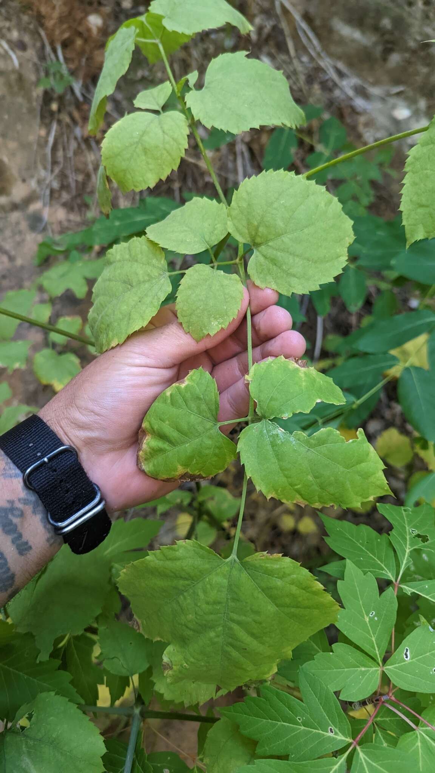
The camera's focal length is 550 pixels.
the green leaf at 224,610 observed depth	0.299 m
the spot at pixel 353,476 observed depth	0.276 m
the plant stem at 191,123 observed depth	0.344 m
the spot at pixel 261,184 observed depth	0.310 m
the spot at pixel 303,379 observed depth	0.293 m
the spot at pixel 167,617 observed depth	0.309 m
